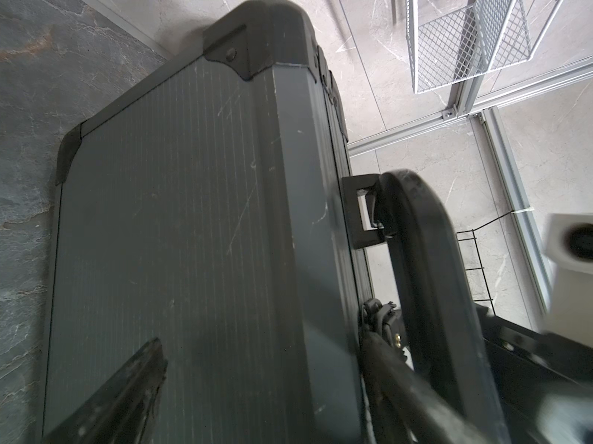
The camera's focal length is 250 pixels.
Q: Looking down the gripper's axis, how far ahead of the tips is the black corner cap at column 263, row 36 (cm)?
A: About 7.6cm
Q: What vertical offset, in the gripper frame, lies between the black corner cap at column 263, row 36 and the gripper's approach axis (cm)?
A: Up: 10.5cm
